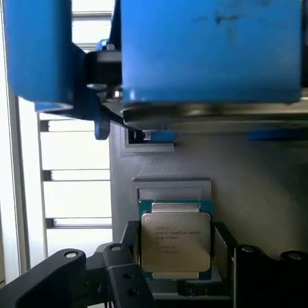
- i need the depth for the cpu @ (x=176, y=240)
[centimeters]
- Around 14.0 centimeters
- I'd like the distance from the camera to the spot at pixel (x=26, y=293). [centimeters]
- Around 7.3 centimeters
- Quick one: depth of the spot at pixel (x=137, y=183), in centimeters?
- Around 18.1 centimeters
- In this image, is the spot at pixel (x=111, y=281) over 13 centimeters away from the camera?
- No
